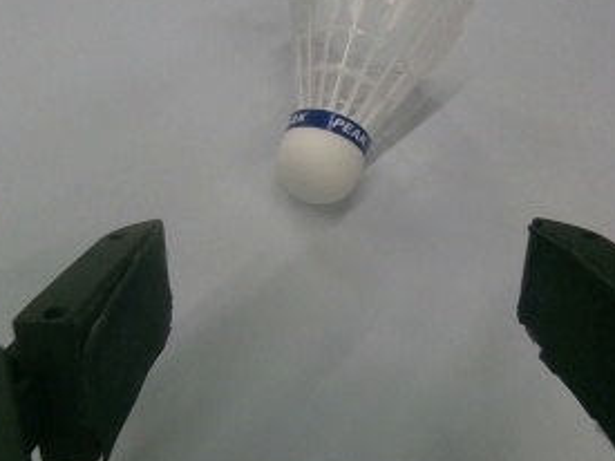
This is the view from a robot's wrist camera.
Measured in 3D, the distance from the shuttlecock @ <349, 74> to the point at <30, 50> is 0.111m.
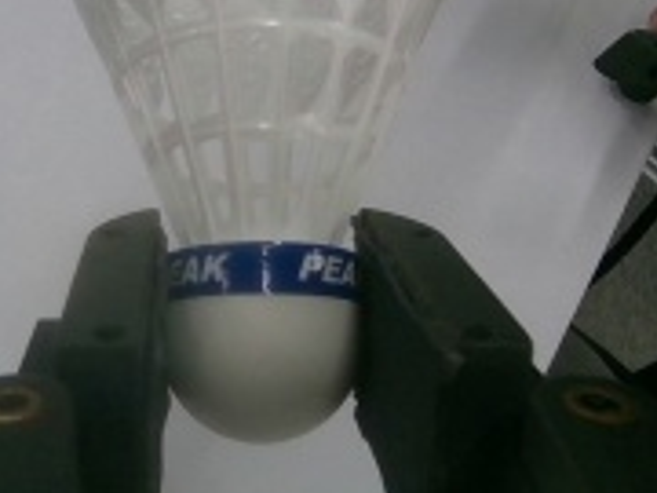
Measured in 3D, the distance from the feather skirt @ <257, 27> to the point at <556, 268> is 0.343m.
